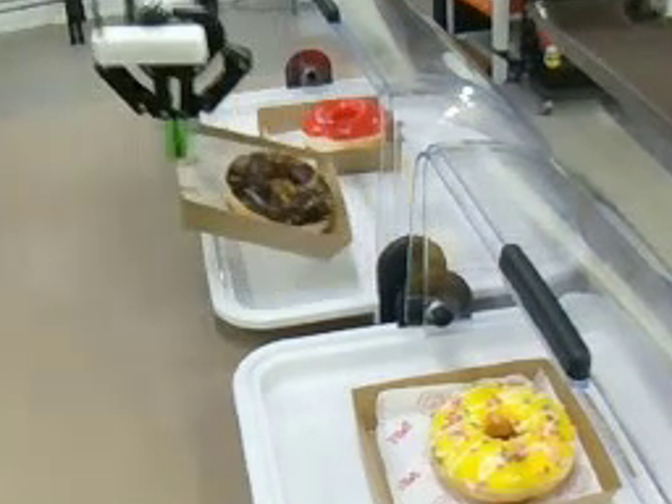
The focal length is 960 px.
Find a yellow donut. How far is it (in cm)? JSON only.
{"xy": [505, 442], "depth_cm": 57.9}
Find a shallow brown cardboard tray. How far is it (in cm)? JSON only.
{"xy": [213, 219], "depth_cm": 75.5}
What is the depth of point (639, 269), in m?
0.474
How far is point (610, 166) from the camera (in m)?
2.642
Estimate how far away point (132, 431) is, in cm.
68.1
